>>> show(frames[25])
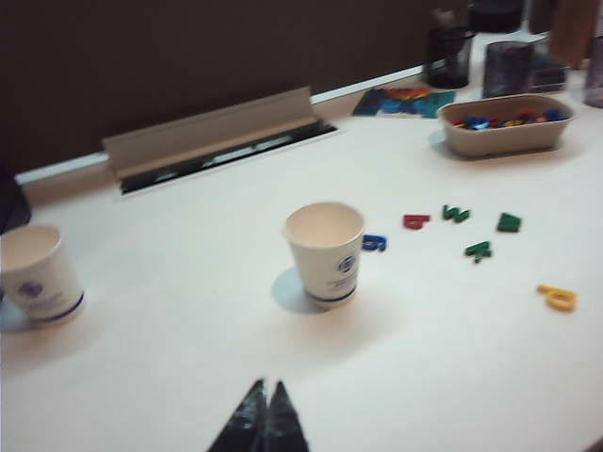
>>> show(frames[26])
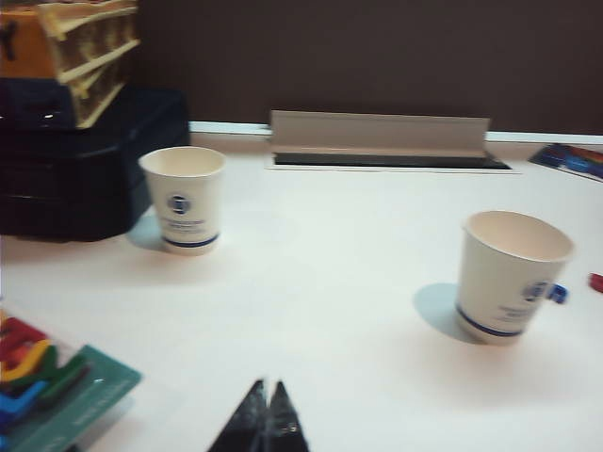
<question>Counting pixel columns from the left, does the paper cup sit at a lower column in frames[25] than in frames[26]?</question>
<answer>no</answer>
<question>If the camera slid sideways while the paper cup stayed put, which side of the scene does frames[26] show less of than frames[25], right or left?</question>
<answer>left</answer>
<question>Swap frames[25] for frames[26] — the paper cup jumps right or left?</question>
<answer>left</answer>
